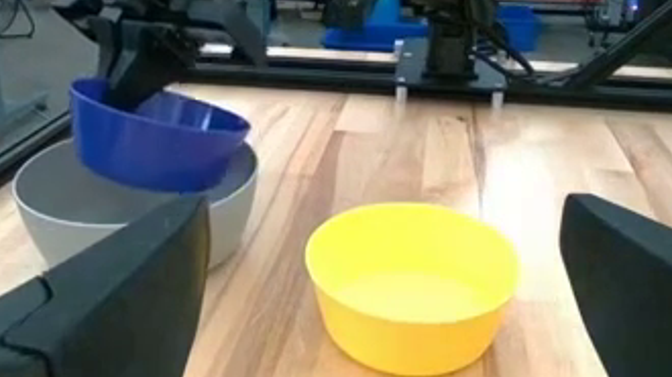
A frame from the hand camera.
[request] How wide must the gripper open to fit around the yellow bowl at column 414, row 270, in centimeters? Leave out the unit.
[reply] 10.6
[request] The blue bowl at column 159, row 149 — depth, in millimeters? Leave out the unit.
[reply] 392
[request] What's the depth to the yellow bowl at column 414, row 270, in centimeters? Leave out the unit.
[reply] 41.7
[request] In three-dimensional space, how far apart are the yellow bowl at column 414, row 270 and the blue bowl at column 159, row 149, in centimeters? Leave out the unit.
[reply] 17.5
